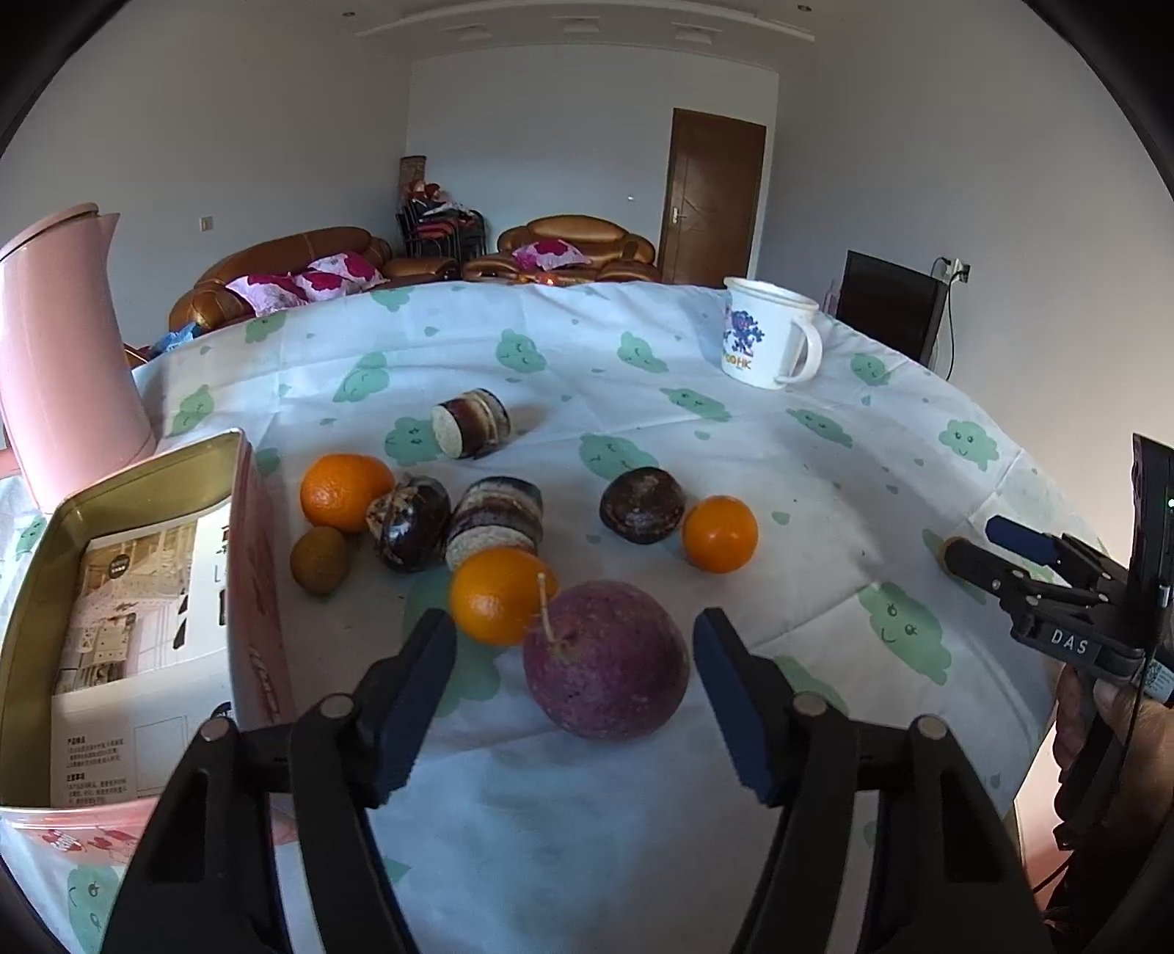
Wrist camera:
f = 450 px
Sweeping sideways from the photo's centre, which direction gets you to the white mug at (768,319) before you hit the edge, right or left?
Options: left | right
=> right
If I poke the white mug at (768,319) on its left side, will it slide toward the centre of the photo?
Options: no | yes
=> no
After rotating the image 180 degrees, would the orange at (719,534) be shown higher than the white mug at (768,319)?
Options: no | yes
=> yes
